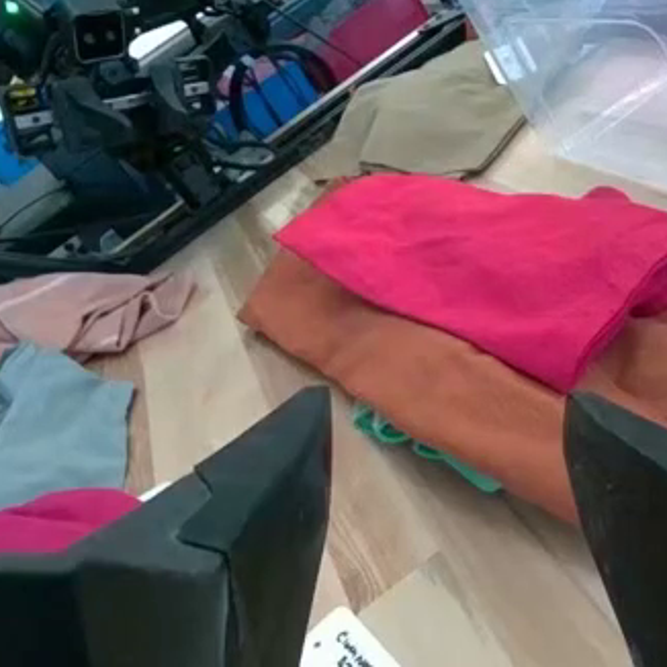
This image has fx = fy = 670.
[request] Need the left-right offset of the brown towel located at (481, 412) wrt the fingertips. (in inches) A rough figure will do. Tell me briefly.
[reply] About 1 inch right.
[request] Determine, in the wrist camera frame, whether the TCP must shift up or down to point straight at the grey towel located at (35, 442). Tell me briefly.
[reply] Direction: down.
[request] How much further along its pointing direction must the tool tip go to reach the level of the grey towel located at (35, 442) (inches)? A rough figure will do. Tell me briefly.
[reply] 12 inches ahead.
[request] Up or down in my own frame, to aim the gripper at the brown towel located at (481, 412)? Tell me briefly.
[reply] Shift down.
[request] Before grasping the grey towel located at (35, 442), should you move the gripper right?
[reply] No
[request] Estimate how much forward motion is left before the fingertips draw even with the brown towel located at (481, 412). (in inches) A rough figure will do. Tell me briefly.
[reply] 5 inches in the pointing direction.
